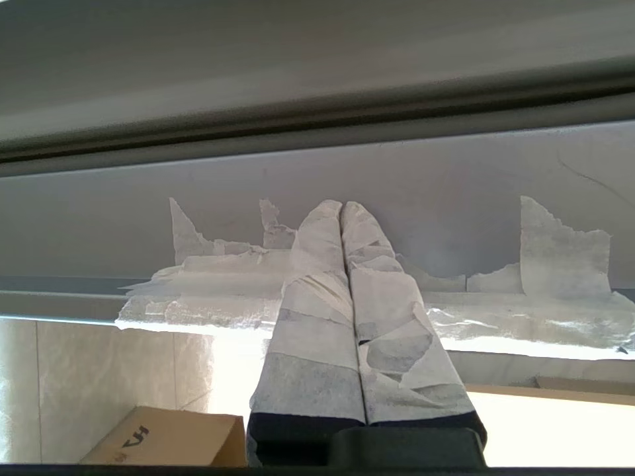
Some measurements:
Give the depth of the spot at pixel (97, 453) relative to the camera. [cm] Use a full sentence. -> The estimated depth of the spot at pixel (97, 453) from the camera is 125.7 cm.
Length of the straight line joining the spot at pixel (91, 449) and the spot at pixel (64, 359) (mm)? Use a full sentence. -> As the crow flies, the spot at pixel (91, 449) to the spot at pixel (64, 359) is 292 mm.
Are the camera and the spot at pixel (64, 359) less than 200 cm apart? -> yes
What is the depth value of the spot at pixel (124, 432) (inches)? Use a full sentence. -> From the viewpoint of this photo, the spot at pixel (124, 432) is 51.7 in away.
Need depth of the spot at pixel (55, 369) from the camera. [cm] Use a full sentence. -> From the viewpoint of this photo, the spot at pixel (55, 369) is 125.4 cm away.
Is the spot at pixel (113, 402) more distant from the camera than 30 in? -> yes
